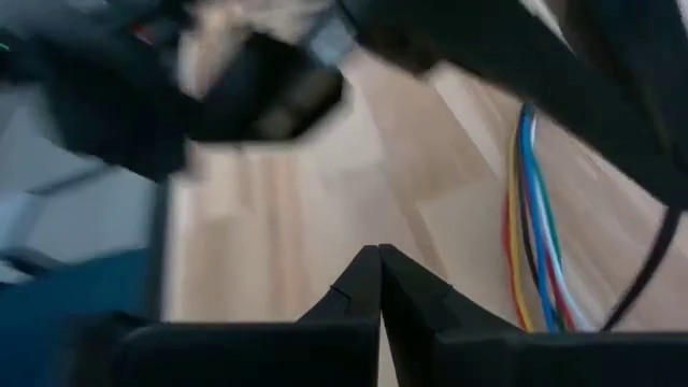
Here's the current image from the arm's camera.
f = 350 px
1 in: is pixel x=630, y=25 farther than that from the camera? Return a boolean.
true
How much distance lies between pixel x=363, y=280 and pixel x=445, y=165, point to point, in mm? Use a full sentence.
The distance separating pixel x=363, y=280 and pixel x=445, y=165 is roughly 123 mm.
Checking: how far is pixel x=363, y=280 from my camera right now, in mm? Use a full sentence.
The camera sees pixel x=363, y=280 at a depth of 77 mm.
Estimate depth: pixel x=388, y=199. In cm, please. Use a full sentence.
The distance between the lens and pixel x=388, y=199 is 18.2 cm.
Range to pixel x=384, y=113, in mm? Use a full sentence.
Pixel x=384, y=113 sits 218 mm from the camera.
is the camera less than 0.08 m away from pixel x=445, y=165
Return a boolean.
false
